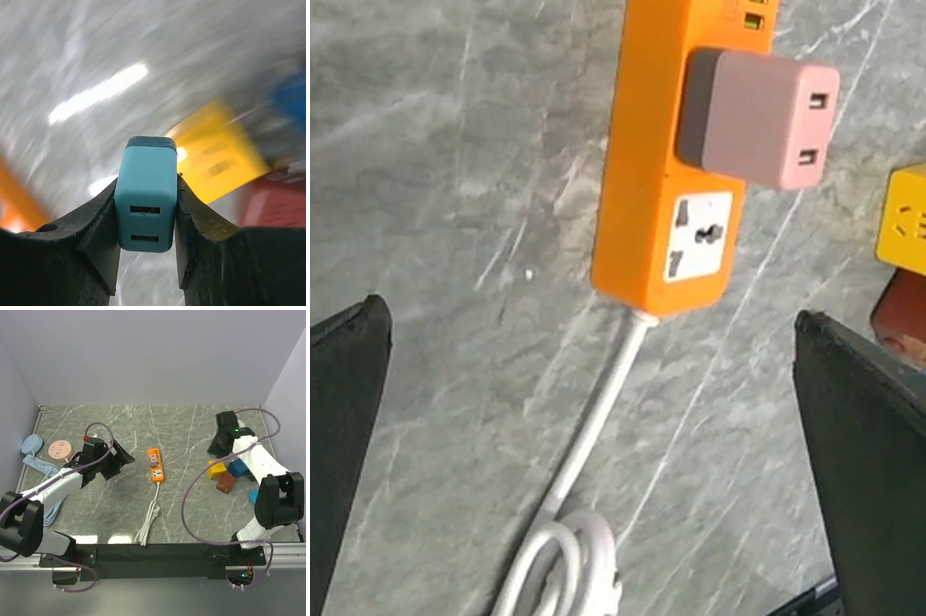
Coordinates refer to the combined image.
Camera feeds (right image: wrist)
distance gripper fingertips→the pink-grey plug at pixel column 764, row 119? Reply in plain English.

The gap between the jaw tips and the pink-grey plug at pixel column 764, row 119 is about 110 millimeters.

